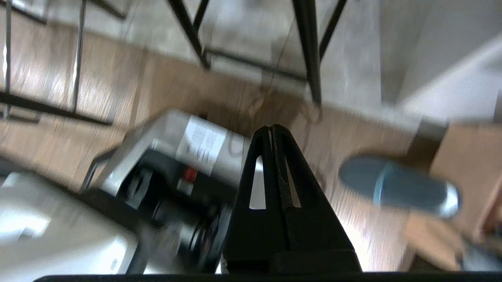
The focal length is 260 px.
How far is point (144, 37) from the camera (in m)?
0.953
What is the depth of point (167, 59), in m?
0.923
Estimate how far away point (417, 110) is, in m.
0.616
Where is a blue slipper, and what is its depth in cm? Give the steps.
Pixel: (398, 188)
Edge pixels: (340, 167), (458, 208)
Size in the image = √((458 − 340)² + (208 − 167)²) = 125 px
Physical size ≈ 28.6 cm
Distance from the camera = focal length × physical size ÷ size in the image = 260 × 28.6 ÷ 125 = 59.5 cm
